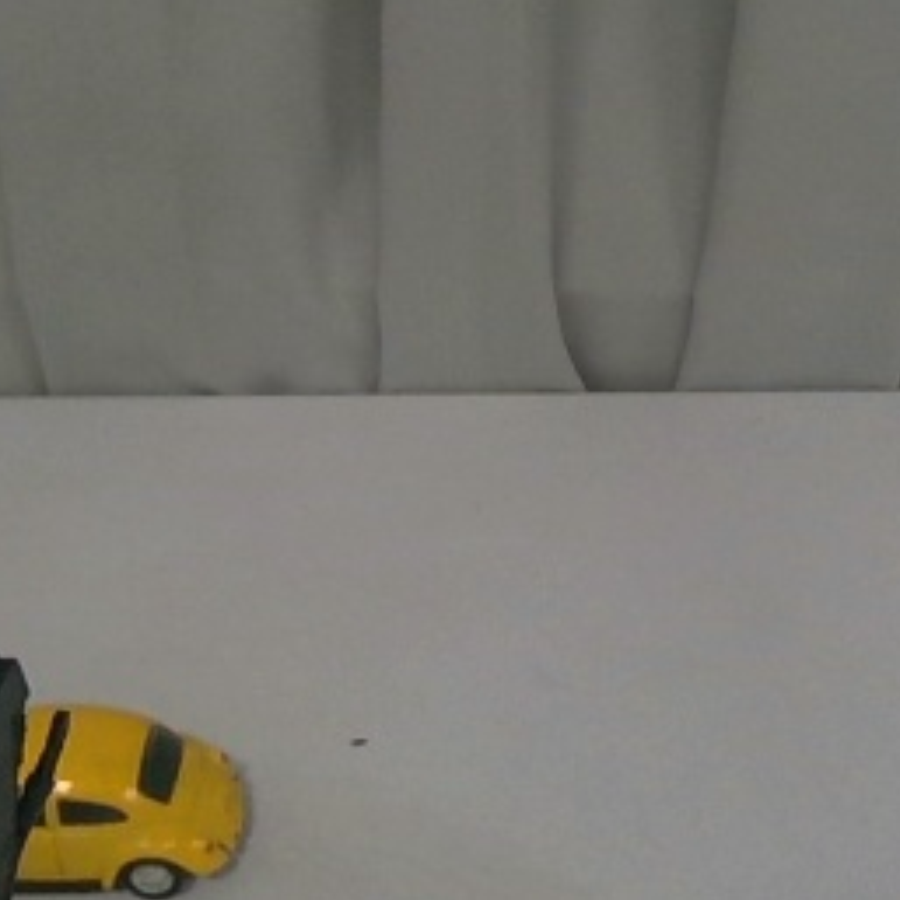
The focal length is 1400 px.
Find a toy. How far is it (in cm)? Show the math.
Location: (145, 814)
Opposite edges: (45, 797), (248, 809)
Size in the image = √((248 - 45)² + (809 - 797)²) = 203 px
Actual size ≈ 5.5 cm
Depth = focal length × actual size / size in the image = 1400 × 5.5 / 203 = 37.9 cm
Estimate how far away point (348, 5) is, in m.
0.482
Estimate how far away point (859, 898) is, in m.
0.381
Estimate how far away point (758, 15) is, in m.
0.468
